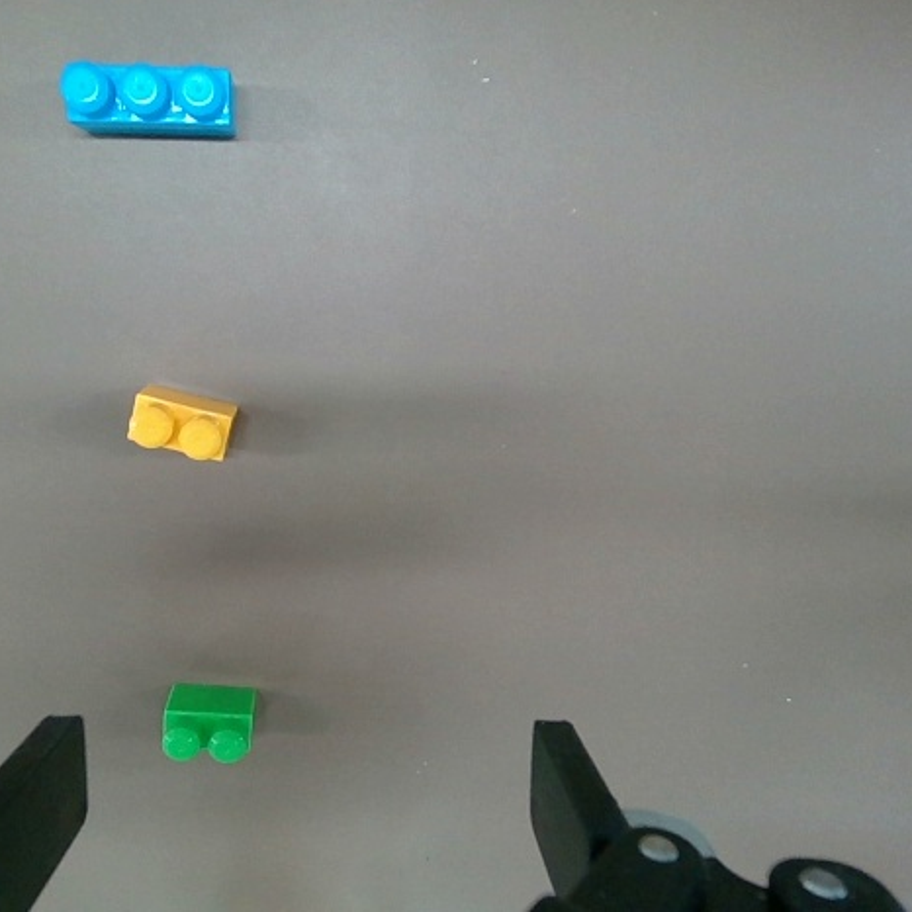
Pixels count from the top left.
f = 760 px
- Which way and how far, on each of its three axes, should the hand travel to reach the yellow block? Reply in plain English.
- 9.6 centimeters left, 5.2 centimeters up and 31.6 centimeters forward, relative to the hand.
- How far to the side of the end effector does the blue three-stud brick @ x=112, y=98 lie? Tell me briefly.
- It's 13.4 centimeters left.
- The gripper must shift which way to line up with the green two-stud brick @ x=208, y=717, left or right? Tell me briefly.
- Left, judging by the image.
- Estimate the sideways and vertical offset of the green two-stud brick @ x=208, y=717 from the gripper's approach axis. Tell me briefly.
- You'd move 9.8 centimeters left and 16.0 centimeters down.
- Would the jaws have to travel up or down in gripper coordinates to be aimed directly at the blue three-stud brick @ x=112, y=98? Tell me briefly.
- It's up in the gripper's frame.
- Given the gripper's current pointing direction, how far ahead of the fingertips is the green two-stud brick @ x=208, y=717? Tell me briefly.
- Still 36.1 centimeters.
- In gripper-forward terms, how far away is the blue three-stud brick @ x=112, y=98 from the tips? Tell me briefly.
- Roughly 29.6 centimeters.
